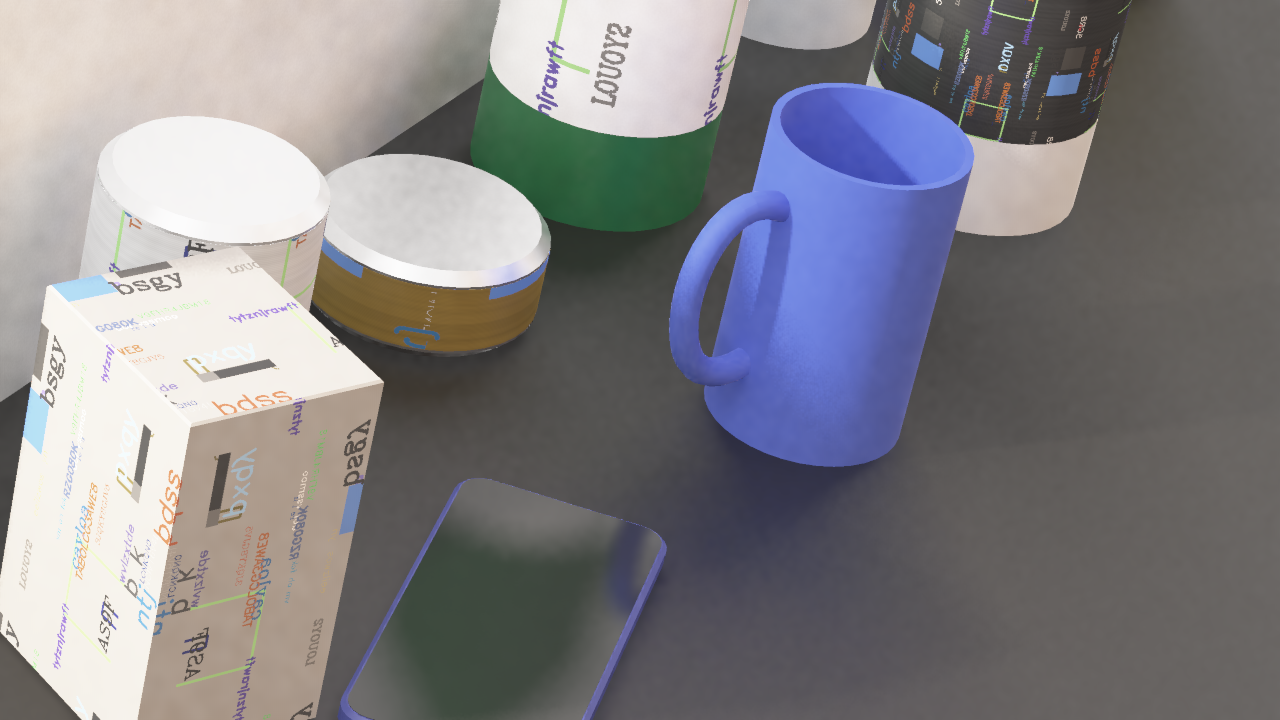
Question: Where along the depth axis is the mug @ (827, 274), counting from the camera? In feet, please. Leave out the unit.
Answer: 5.4

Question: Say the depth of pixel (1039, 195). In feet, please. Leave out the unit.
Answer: 6.0

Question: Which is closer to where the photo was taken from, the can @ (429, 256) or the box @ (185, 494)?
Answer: box

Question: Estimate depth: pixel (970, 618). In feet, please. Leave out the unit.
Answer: 5.3

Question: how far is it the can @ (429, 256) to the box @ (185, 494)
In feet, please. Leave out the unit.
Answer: 0.9

